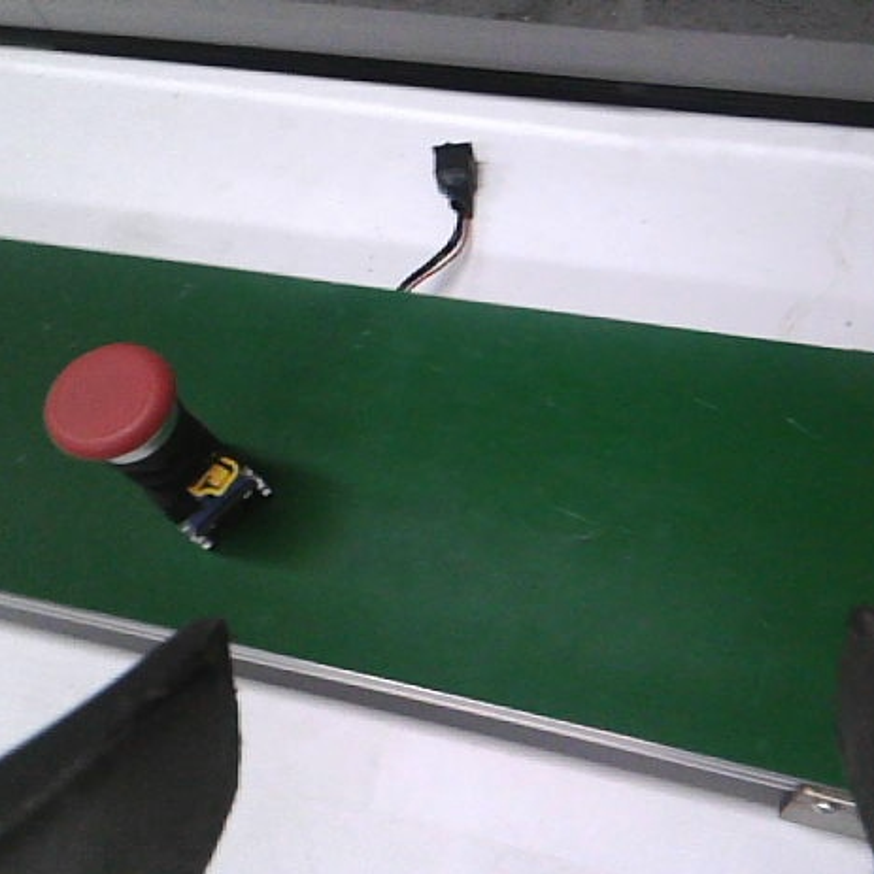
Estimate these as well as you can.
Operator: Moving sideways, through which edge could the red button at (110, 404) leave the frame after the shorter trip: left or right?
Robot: left
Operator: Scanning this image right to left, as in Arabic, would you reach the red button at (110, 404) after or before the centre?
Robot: after
